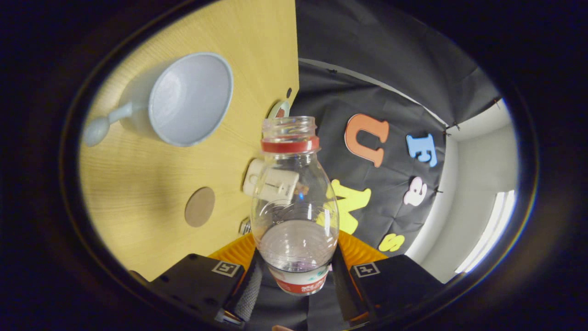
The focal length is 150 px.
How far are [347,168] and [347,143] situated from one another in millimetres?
162

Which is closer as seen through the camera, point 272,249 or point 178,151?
point 272,249

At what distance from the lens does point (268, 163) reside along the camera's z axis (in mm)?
89

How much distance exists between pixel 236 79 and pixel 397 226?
133.7 cm

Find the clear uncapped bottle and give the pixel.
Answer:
(294, 207)

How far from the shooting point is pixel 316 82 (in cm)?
78.8

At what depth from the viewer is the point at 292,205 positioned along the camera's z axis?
0.273ft

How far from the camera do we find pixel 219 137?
338mm

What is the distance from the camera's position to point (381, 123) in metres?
0.84

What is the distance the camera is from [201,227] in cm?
34.9

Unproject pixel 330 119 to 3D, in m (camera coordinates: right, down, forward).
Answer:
(0.188, -0.345, 0.808)

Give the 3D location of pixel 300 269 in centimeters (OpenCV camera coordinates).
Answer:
(0.2, 8.3, 8.9)

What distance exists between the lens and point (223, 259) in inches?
3.08

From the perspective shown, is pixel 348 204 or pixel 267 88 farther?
pixel 348 204

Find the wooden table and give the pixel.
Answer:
[151,193]

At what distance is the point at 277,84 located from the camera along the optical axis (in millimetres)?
516

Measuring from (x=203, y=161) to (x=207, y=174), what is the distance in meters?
0.04

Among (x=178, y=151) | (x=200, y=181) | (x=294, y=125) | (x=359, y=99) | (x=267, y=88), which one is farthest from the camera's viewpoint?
(x=359, y=99)

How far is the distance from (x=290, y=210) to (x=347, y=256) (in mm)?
57
